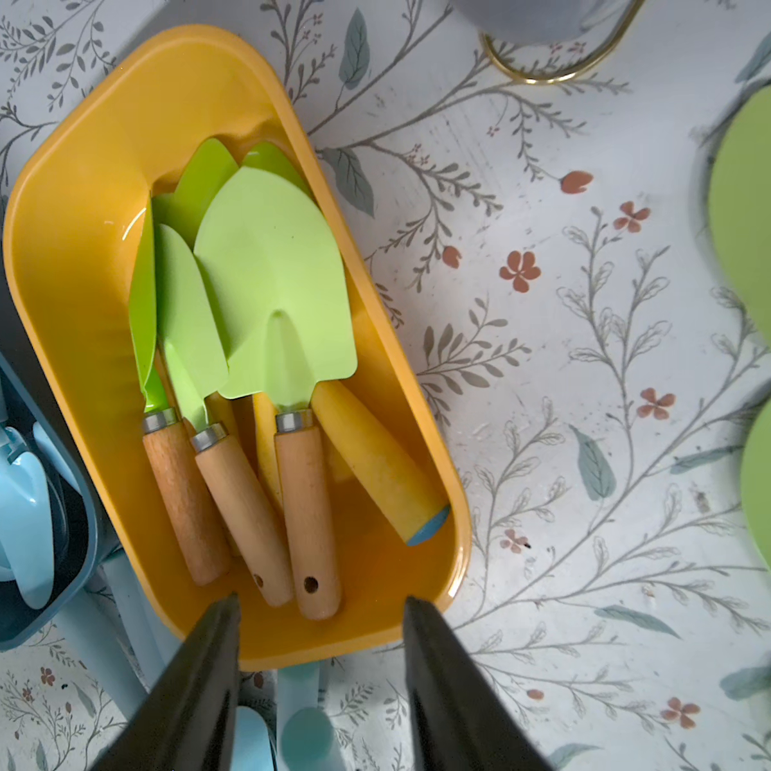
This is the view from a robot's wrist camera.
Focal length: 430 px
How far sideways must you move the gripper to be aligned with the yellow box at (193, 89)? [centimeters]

left 6.2 cm

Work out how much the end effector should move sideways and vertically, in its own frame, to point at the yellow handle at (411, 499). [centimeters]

right 3.4 cm, down 3.3 cm

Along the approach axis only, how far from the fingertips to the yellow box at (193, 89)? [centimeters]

16.4 cm

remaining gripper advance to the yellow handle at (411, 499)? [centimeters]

7.6 cm

